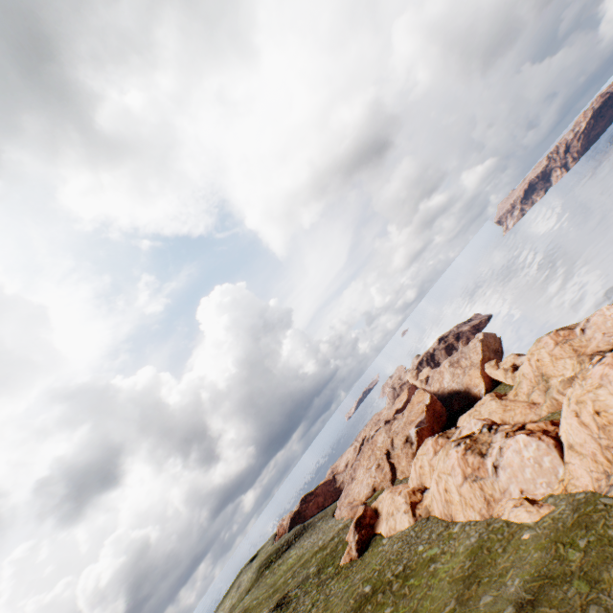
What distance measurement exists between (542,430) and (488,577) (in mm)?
15940

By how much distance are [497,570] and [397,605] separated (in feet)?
36.0

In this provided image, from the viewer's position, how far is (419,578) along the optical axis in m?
28.9

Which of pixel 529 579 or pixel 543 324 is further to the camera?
pixel 543 324

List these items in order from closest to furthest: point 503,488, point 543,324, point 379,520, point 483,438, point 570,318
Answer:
point 503,488 < point 483,438 < point 379,520 < point 570,318 < point 543,324

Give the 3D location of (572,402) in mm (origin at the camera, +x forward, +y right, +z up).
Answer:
(26672, 23130, -8377)

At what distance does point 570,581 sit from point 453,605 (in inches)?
336

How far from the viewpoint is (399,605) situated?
27.2 meters

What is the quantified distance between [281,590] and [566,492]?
50.1 metres

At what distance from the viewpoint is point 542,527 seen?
23.1m

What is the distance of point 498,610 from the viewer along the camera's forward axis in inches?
708

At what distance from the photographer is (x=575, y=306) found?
69.9 metres

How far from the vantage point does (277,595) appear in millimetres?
51375

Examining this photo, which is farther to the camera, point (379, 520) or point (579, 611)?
point (379, 520)

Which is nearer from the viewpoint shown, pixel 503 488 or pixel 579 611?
pixel 579 611

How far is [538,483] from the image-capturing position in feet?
90.3

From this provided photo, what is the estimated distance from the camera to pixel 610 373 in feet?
80.9

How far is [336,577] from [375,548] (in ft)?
22.3

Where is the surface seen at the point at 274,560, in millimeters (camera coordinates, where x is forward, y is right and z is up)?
(72438, -7583, -60100)

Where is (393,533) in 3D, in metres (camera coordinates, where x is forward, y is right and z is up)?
(43.81, 12.39, -32.38)

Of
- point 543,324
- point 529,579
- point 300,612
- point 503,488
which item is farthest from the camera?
point 543,324

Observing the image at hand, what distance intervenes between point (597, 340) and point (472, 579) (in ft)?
126

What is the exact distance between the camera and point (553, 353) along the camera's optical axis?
4756 centimetres
